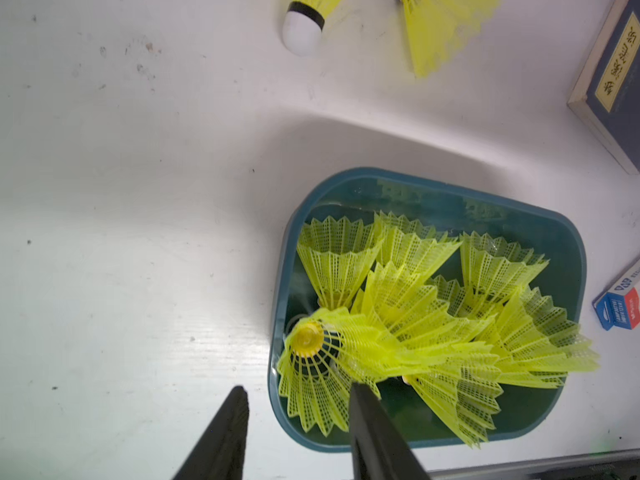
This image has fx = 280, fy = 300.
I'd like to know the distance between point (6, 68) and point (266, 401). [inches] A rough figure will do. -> 11 inches
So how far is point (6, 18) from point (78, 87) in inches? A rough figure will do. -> 2 inches
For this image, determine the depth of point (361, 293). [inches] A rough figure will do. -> 7 inches
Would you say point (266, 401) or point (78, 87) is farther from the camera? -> point (266, 401)
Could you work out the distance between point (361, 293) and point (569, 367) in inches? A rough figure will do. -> 6 inches
